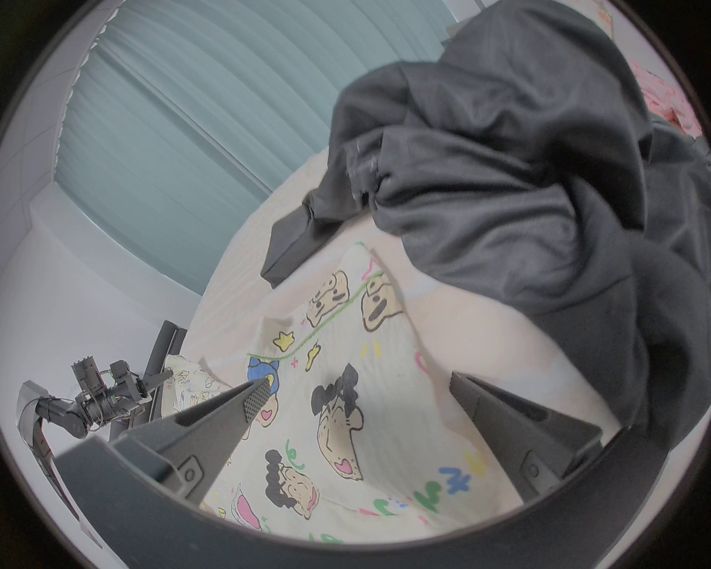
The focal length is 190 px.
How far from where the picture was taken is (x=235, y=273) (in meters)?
0.494

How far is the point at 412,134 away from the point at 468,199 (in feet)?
0.148

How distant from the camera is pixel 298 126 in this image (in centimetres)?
93.8

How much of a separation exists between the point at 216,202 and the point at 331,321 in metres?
1.641

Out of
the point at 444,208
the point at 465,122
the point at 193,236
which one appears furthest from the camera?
the point at 193,236

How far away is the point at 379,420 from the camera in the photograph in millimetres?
81

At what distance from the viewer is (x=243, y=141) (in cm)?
93.8

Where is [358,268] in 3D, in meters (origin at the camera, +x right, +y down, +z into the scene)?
(0.002, -0.012, 0.144)

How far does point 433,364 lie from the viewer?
89mm

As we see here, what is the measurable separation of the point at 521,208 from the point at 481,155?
0.103ft

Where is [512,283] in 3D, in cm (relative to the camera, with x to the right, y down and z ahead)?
(7.1, -0.1, 7.2)

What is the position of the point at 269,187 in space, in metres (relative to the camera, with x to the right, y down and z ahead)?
(-0.608, -0.686, 1.206)

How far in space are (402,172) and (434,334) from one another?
91mm

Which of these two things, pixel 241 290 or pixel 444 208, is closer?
pixel 444 208

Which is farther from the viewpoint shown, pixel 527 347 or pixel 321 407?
pixel 321 407

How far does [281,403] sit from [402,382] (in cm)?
10.6

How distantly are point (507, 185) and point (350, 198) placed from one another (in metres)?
0.117

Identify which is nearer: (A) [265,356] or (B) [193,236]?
(A) [265,356]

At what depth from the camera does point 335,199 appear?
0.156 m

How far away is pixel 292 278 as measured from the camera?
9.16 inches

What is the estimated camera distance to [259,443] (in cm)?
12.7

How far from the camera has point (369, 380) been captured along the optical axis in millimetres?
97

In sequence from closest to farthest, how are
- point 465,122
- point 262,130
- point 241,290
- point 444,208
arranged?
1. point 465,122
2. point 444,208
3. point 241,290
4. point 262,130
